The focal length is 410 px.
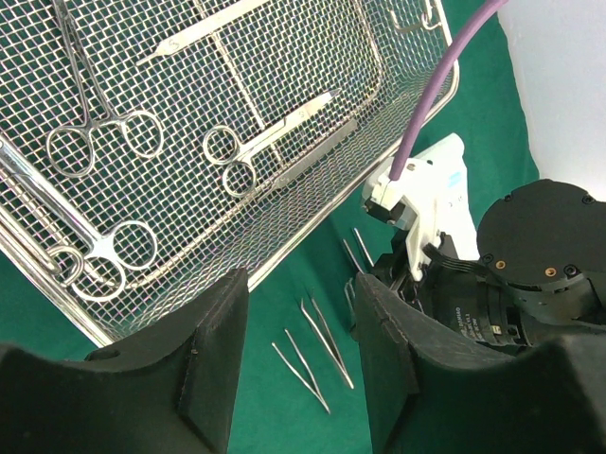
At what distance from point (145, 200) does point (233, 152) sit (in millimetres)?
69

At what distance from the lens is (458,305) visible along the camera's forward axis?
271 millimetres

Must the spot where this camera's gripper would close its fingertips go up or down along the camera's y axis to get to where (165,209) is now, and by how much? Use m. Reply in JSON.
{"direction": "up", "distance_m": 0.030}

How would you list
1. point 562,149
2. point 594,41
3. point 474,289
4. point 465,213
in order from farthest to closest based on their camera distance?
point 562,149 > point 594,41 > point 465,213 > point 474,289

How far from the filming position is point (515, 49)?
56.1 cm

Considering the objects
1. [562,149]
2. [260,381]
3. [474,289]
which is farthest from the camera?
[562,149]

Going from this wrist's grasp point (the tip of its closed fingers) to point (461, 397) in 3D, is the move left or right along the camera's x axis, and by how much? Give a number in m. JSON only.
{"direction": "right", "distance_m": 0.020}

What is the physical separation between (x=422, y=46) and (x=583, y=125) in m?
0.36

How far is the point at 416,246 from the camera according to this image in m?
0.27

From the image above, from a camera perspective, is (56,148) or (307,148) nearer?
(56,148)

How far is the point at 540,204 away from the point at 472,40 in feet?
1.26

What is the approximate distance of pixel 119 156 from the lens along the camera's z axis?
0.801 ft

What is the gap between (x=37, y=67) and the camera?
0.715 feet

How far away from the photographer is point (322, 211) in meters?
0.27

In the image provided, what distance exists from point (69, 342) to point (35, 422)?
23.2cm

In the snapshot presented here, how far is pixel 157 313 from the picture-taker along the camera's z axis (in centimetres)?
25.0

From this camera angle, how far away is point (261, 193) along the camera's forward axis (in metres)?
0.31

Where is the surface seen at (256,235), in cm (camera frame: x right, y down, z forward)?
(-3.2, 0.5, 28.4)

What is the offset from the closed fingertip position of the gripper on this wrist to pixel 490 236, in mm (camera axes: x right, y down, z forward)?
(93, -14, 51)

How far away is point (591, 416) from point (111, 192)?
25.6 centimetres

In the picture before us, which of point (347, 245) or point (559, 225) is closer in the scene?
point (559, 225)

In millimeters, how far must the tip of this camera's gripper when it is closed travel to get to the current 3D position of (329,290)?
223

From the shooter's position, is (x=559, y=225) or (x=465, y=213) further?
(x=465, y=213)

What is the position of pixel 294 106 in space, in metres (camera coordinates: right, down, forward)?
(-0.006, -0.096, 0.325)

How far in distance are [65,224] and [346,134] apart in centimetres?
23.0

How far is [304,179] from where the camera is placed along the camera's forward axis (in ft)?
1.08

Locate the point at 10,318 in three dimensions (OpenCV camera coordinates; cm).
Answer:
(-15.7, 4.9, 21.8)
